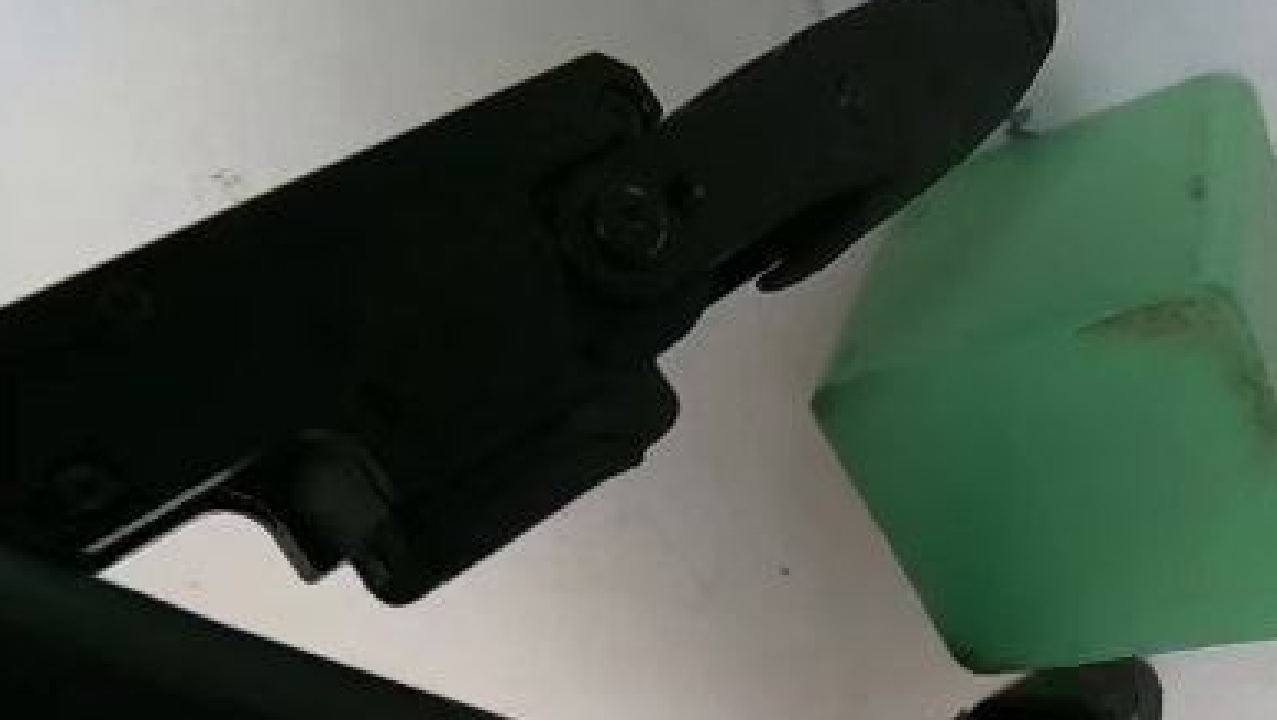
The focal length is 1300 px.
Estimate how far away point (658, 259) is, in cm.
9.4
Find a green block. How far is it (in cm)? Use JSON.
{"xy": [1080, 394], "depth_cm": 13.6}
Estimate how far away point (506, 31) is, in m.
0.18
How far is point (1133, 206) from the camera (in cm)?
14.4
